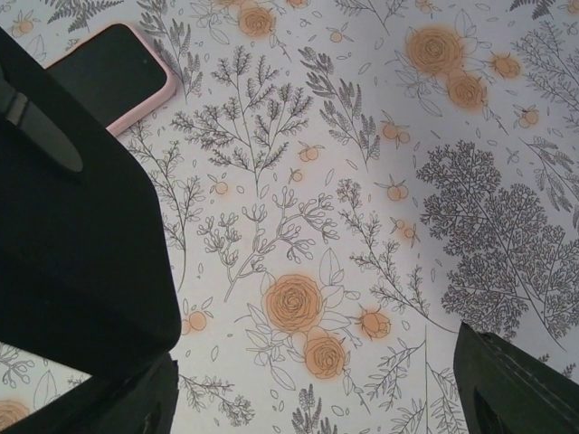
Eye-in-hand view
Q: how about pixel <272, 355>, is it farther than 60 centimeters from the camera
Reply YES or NO.
A: NO
Q: Depth estimate for pixel <223, 397>, please.
A: approximately 25.4 centimeters
Q: So how far away from us is pixel <478, 174> in this picture?
A: approximately 27.2 centimeters
Q: Find the real distance, not the image one, between pixel <223, 397> and pixel <375, 135>.
A: approximately 21.0 centimeters
Q: Pixel <375, 135> is how far from the camera?
A: approximately 28.4 centimeters
Q: How far away from the viewer does pixel <356, 26> sit?
A: approximately 30.4 centimeters
Q: What distance separates pixel <178, 61> from the camera?
A: approximately 30.8 centimeters
